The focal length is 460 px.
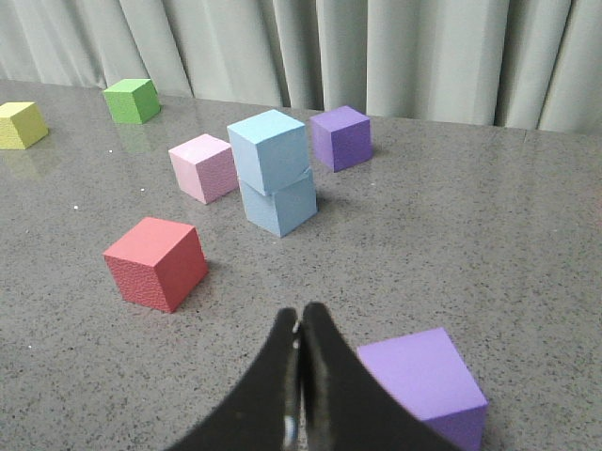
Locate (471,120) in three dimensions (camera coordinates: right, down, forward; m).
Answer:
(0.256, -0.139, 0.688)

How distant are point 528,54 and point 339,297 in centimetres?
42.5

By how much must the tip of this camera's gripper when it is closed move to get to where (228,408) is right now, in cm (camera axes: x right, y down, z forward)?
(-1.4, -0.2, -4.4)

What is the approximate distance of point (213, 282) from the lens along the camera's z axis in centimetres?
46.9

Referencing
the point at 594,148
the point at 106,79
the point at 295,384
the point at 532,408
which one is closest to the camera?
the point at 295,384

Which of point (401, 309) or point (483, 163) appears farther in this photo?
point (483, 163)

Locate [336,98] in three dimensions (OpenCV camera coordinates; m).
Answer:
(0.065, -0.199, 0.791)

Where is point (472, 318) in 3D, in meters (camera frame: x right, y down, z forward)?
(0.148, 0.089, 0.395)

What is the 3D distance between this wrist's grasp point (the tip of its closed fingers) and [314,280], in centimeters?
34.0

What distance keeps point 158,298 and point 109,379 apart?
0.08m

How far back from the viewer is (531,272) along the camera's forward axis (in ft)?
1.42

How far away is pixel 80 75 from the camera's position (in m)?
1.03

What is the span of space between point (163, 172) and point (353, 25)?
37.2 cm

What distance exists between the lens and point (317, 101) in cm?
83.6

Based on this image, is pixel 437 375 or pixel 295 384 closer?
pixel 295 384

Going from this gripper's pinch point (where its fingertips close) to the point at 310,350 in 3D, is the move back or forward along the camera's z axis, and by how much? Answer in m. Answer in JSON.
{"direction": "back", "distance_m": 0.024}

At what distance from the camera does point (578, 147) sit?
600 millimetres

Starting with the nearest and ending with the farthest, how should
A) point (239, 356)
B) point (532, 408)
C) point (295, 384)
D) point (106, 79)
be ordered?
point (295, 384)
point (532, 408)
point (239, 356)
point (106, 79)

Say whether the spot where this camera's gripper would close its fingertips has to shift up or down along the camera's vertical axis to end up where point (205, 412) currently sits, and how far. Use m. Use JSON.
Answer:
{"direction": "down", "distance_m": 0.118}

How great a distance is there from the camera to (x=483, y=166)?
0.59m

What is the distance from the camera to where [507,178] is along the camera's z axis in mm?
561

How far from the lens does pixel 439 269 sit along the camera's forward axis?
44.8cm

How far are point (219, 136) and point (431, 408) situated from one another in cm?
57.3

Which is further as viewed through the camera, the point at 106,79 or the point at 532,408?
the point at 106,79

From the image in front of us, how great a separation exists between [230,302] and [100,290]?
0.471 feet

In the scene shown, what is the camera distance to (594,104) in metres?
0.62

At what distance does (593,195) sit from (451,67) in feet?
0.88
